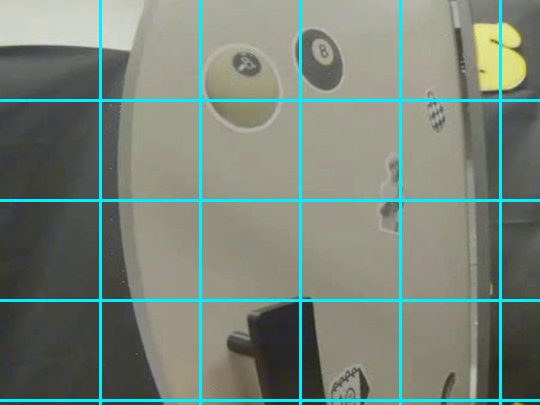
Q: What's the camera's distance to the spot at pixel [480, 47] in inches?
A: 34.5 inches.
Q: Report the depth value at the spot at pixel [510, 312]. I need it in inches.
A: 30.7 inches.
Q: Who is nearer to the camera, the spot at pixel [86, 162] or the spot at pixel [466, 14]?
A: The spot at pixel [466, 14].
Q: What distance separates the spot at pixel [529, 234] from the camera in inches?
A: 30.5 inches.
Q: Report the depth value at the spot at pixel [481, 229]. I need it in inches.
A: 14.6 inches.
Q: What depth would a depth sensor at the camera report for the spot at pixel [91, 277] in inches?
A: 46.7 inches.
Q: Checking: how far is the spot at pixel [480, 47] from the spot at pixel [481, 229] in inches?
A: 31.8 inches.
